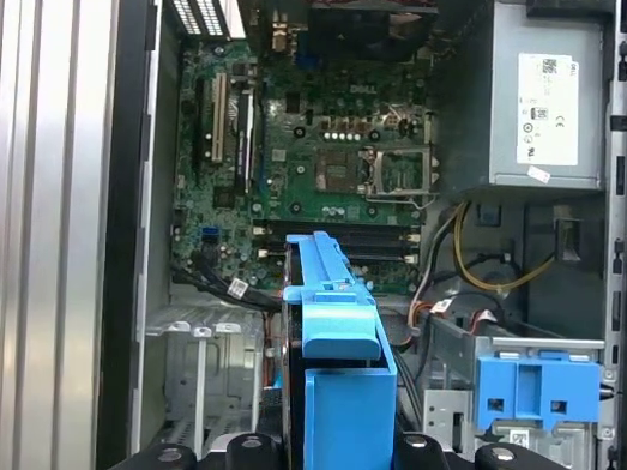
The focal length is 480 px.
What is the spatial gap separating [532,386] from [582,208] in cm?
14.0

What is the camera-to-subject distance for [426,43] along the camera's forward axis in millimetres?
403

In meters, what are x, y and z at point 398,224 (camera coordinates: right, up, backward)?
(0.083, 0.010, -0.471)

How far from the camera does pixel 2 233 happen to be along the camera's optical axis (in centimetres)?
47.5

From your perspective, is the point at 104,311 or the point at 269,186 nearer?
the point at 104,311

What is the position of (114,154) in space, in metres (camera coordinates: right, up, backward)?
(-0.131, 0.053, -0.306)

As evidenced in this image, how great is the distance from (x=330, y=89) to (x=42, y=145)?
302mm

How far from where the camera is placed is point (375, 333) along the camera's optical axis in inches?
4.35

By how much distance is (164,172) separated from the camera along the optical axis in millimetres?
433

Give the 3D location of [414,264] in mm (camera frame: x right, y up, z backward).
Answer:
(99, -29, -474)

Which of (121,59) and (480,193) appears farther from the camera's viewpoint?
(480,193)

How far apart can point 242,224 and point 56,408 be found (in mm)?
270

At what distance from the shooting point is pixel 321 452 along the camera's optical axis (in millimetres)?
109

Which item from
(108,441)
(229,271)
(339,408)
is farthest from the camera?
(229,271)

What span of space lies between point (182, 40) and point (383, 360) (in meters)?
0.436

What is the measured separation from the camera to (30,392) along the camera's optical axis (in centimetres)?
47.4

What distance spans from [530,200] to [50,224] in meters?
0.469

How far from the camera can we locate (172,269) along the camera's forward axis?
436mm

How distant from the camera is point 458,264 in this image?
0.448m

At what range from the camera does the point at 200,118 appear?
46.0 cm

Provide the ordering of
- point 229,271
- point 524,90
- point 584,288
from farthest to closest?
point 229,271 > point 584,288 > point 524,90

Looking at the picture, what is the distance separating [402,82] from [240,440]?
0.428 metres

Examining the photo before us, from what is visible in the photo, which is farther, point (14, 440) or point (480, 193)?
point (14, 440)
